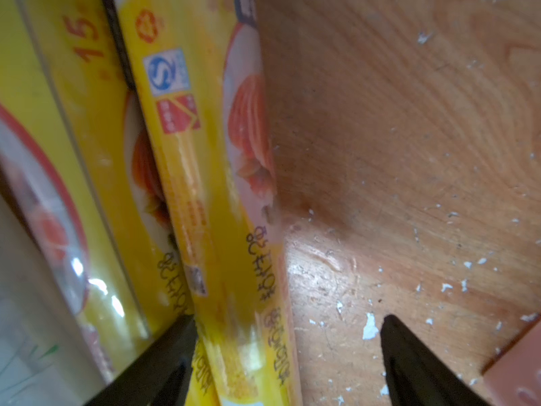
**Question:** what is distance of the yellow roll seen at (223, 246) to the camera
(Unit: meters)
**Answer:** 0.077m

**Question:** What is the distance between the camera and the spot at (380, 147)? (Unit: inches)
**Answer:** 4.1in

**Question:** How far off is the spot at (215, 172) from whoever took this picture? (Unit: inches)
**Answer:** 2.8in

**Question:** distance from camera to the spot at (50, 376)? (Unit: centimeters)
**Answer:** 9.9cm

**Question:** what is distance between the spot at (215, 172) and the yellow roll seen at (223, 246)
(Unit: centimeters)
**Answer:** 2.3cm

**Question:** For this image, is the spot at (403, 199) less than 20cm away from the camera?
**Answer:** yep

